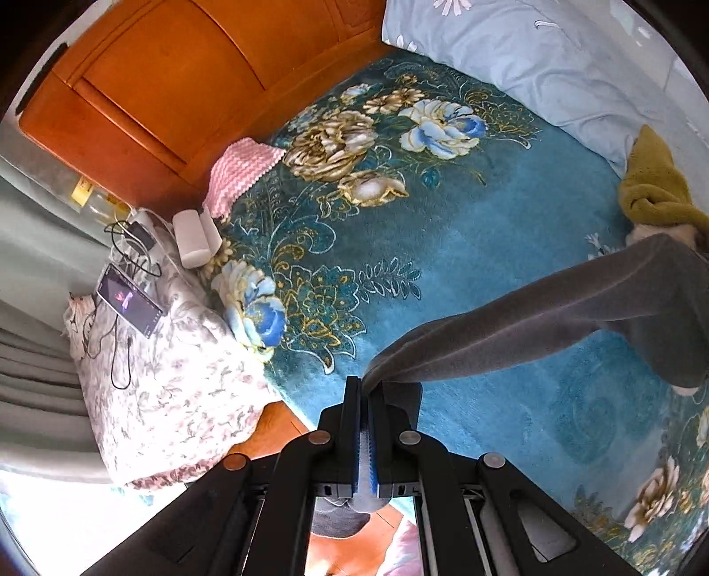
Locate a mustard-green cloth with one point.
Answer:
(655, 186)

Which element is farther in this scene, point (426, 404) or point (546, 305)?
point (426, 404)

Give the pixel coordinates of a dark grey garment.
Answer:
[553, 319]

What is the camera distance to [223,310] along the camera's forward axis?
1.518 ft

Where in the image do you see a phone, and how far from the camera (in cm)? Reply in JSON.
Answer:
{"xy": [129, 301], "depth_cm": 36.5}

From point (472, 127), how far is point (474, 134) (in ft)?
0.09

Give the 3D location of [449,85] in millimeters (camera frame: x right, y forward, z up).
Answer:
(234, 481, 556)

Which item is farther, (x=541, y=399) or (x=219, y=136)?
(x=219, y=136)

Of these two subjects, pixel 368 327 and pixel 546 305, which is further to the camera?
pixel 368 327

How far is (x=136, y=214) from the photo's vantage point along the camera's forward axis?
0.42 metres

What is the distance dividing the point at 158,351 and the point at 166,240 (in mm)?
226

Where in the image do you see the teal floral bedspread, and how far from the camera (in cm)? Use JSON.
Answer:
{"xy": [442, 231], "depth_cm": 40.2}

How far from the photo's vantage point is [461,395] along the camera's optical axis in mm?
337

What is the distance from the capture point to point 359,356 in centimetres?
38.9

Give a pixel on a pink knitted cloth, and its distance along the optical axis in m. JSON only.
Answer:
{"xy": [239, 173], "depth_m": 0.508}

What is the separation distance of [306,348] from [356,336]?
82mm

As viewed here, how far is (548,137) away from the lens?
381mm

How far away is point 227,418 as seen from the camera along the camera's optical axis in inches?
22.21

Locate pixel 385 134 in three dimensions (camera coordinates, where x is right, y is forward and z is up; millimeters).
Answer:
(61, 481, 359)

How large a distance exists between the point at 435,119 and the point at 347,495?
0.63m

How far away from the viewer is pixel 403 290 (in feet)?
1.30

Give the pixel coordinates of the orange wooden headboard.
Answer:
(169,84)

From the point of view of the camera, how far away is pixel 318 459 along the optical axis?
0.07 meters
